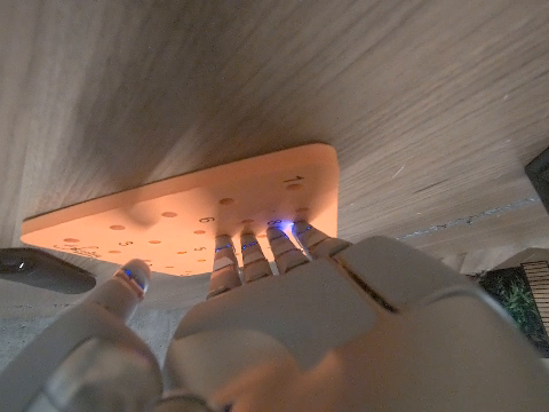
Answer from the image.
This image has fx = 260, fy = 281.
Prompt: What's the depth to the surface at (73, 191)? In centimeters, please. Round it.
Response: 10 centimeters

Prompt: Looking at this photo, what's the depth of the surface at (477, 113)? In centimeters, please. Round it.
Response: 10 centimeters

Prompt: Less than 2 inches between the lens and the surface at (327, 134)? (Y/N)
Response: N

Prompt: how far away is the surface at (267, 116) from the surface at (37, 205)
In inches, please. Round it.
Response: 4 inches

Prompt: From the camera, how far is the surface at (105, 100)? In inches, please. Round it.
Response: 3 inches

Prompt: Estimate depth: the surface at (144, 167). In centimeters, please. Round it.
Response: 9 centimeters

